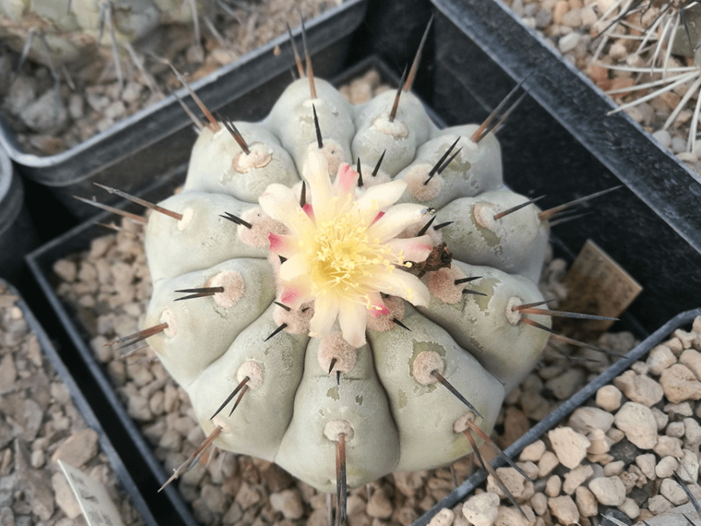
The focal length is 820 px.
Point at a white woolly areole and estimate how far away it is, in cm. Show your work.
Position in the image: (258, 228)
Edges: (235, 225), (285, 230)
Size in pixels = √((285 - 235)² + (230 - 225)²) = 50 px
Actual size ≈ 1.3 cm
Distance = focal length · actual size / size in pixels = 820 · 1.3 / 50 = 21.3 cm
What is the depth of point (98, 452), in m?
0.257
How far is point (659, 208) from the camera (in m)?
0.249
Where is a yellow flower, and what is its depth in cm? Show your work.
Position in the image: (345, 247)
Edges: (306, 158), (380, 313)
Size in pixels = √((380 - 306)² + (313 - 158)²) = 172 px
Actual size ≈ 3.7 cm
Distance = focal length · actual size / size in pixels = 820 · 3.7 / 172 = 17.6 cm
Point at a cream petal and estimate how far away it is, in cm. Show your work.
Position in the image: (318, 185)
Edges: (313, 150), (324, 221)
Size in pixels = √((324 - 313)² + (221 - 150)²) = 72 px
Actual size ≈ 1.6 cm
Distance = focal length · actual size / size in pixels = 820 · 1.6 / 72 = 18.2 cm
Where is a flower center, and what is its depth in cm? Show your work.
Position in the image: (344, 257)
Edges: (316, 295), (367, 227)
Size in pixels = √((367 - 316)² + (295 - 227)²) = 85 px
Actual size ≈ 1.8 cm
Distance = focal length · actual size / size in pixels = 820 · 1.8 / 85 = 17.4 cm
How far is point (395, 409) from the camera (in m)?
0.201
